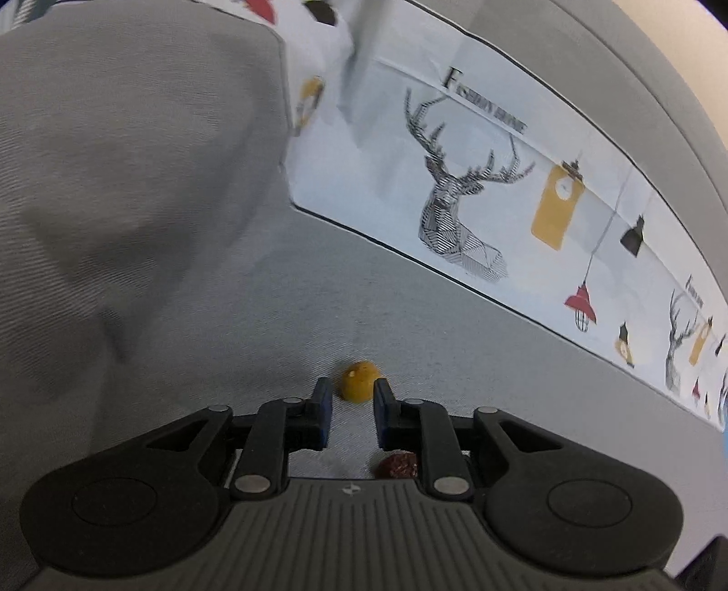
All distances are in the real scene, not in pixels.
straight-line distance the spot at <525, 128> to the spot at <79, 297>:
0.47 m
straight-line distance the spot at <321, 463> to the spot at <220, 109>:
0.21 m
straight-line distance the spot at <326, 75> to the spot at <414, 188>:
0.16 m
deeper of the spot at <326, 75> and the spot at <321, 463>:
the spot at <326, 75>
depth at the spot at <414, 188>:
0.37 m
